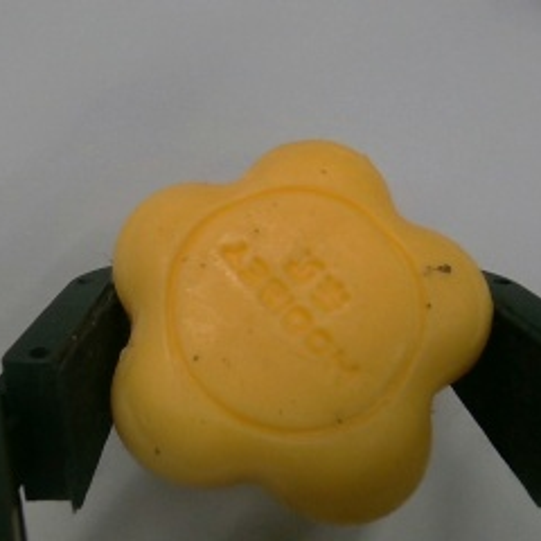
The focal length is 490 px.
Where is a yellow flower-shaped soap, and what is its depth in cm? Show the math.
Location: (309, 307)
Edges: (116, 273), (465, 370)
Size in the image = sqrt((465 - 116)^2 + (370 - 273)^2) = 362 px
Physical size: about 5.6 cm
Distance from the camera = focal length * physical size / size in the image = 490 * 5.6 / 362 = 7.6 cm
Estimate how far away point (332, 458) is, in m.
0.07
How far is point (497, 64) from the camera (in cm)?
15.9
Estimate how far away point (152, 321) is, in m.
0.07
